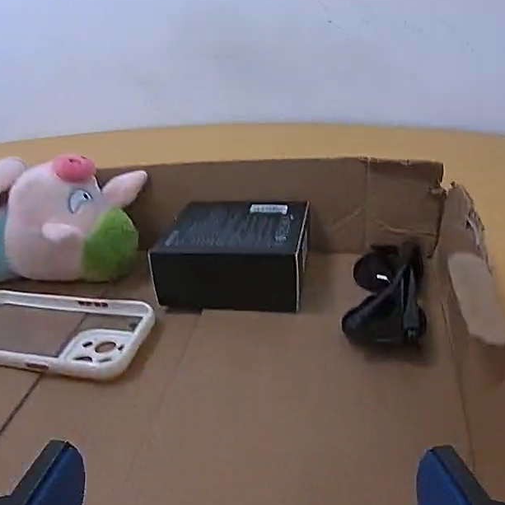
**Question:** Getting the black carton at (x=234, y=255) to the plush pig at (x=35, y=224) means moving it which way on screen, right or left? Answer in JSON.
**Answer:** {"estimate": "left"}

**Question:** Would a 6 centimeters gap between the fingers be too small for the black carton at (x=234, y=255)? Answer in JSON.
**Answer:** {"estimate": true}

